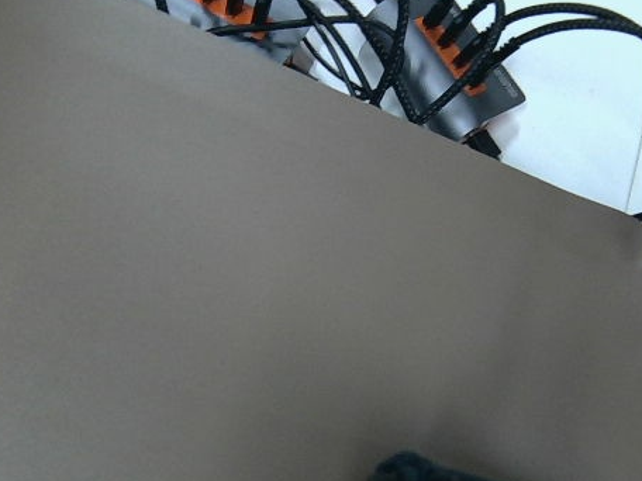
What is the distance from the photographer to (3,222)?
230 mm

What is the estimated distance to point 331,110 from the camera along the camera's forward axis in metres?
0.275

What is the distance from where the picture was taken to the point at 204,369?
0.738 feet

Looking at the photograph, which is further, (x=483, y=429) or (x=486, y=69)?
(x=486, y=69)

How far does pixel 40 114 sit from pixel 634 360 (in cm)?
25.7

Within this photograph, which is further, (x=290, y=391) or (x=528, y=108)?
(x=528, y=108)

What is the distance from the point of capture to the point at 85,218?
23.6 centimetres

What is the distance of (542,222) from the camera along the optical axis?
283mm

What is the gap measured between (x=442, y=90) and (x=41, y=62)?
19.6 centimetres

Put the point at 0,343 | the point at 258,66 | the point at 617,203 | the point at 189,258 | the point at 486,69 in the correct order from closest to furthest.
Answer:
the point at 0,343 < the point at 189,258 < the point at 258,66 < the point at 486,69 < the point at 617,203

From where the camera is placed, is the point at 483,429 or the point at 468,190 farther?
the point at 468,190

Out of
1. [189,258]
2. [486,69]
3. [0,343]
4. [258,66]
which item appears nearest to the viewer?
[0,343]

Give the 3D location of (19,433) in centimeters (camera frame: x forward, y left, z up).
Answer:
(20.5, 9.3, -6.0)

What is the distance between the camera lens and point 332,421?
0.753 feet

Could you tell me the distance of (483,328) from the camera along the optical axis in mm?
259

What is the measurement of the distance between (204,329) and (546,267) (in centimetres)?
14.6

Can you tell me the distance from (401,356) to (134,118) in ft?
0.443

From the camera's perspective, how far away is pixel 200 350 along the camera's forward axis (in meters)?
0.227

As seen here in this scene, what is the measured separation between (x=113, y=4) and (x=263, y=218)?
0.353 ft

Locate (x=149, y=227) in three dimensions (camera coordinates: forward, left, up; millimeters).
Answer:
(239, 61, 5)

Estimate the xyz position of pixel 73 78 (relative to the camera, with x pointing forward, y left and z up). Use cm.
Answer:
(25.8, 9.3, 6.1)

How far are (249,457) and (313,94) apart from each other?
0.480ft

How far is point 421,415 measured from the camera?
239 millimetres
